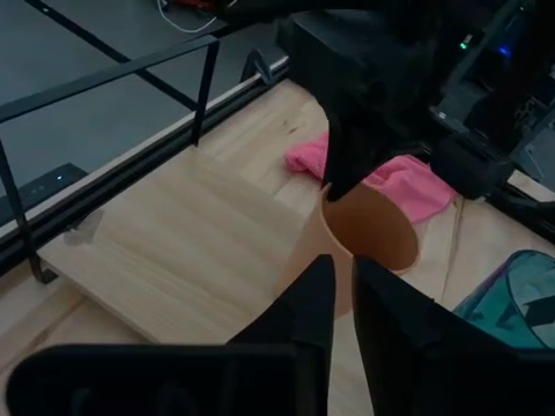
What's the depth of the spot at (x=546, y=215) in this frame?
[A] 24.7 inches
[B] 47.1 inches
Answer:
A
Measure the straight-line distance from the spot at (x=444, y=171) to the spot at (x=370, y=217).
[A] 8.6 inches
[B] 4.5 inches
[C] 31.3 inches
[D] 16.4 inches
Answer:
B
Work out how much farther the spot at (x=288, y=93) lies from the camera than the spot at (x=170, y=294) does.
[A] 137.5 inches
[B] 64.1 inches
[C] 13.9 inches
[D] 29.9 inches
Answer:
C
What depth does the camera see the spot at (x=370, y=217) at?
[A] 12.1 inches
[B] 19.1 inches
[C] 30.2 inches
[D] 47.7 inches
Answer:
A
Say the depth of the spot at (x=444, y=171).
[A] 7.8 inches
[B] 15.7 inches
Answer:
A
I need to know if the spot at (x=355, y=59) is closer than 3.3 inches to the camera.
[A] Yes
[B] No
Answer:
B
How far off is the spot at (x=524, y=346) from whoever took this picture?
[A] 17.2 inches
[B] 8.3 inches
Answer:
B
